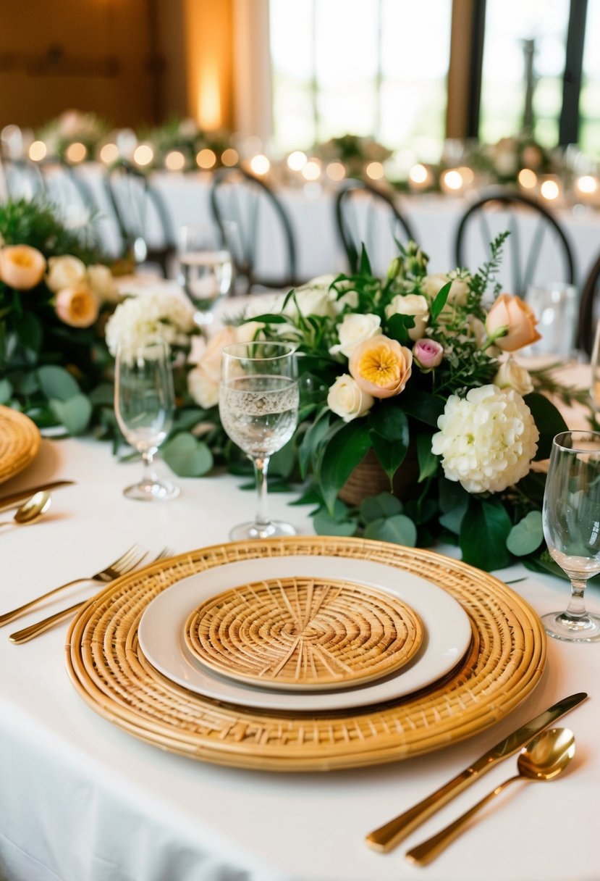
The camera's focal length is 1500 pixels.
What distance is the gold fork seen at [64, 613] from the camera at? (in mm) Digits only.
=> 1200
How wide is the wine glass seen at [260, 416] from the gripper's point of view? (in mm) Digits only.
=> 66
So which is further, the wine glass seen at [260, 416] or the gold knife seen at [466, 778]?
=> wine glass
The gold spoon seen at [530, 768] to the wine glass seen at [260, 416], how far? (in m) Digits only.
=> 0.425
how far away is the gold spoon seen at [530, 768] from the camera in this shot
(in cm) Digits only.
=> 99.7
